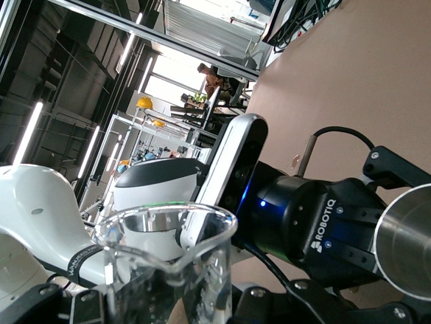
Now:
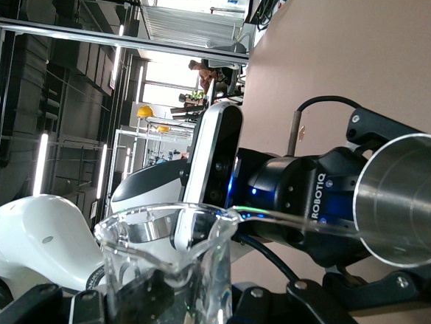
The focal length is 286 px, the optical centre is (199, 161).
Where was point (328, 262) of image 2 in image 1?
moved
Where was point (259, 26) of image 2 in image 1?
[276, 48]
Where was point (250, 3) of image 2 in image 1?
[271, 24]
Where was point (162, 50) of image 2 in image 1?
[175, 48]
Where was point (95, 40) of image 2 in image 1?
[111, 23]
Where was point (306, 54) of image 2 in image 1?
[315, 86]
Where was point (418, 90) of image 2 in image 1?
[413, 147]
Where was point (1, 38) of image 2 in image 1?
out of view
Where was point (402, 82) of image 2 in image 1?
[400, 135]
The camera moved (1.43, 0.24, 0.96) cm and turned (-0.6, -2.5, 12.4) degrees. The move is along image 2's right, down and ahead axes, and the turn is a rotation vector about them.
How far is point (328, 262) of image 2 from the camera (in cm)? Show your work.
In image 1: it moved, so can't triangulate
Depth by eye: about 16.6 cm
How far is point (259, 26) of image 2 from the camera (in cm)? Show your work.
In image 1: (276, 48)
Lens distortion: small
Without the rotation = (276, 48) rotated by (0.6, 2.5, -12.4) degrees = (263, 28)
Shift in x = 263 - 259 = 4 px, too small to triangulate
Depth by eye: about 113.1 cm
